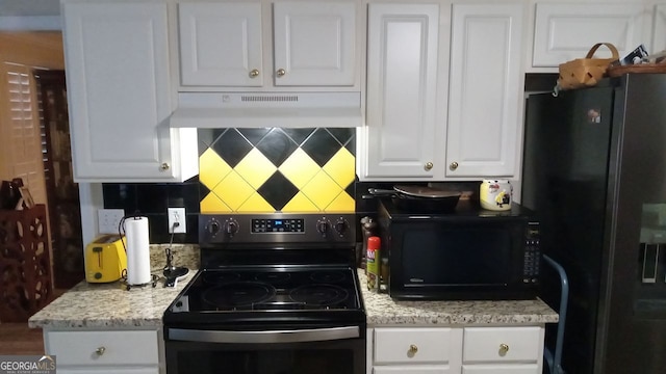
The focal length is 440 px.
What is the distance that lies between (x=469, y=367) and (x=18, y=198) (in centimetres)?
336

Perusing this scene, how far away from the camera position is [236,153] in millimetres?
2111

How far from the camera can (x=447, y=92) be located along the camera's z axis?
1767mm

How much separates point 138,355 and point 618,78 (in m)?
1.95

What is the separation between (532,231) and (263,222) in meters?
1.16

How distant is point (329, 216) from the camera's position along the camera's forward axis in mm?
2094

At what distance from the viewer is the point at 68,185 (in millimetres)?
3900

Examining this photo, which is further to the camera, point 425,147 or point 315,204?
point 315,204

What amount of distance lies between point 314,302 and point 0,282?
296 cm

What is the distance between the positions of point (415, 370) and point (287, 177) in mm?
1023

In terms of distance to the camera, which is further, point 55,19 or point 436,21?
point 55,19

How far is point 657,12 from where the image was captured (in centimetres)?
176

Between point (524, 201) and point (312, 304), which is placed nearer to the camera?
point (312, 304)

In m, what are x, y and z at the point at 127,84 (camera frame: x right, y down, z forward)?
(-0.81, -0.40, 1.73)

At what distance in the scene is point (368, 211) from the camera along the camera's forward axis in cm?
213

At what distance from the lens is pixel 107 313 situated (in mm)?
1642

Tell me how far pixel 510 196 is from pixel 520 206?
0.08 m

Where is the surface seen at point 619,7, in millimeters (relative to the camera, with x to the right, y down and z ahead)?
(1145, -717, 1766)

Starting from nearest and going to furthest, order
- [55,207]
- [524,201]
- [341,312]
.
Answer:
1. [341,312]
2. [524,201]
3. [55,207]

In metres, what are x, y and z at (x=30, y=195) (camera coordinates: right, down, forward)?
(-2.39, 0.07, 3.49)

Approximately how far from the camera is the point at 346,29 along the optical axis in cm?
171

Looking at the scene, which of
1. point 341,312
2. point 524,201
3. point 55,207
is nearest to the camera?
point 341,312

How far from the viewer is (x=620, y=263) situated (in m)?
1.52
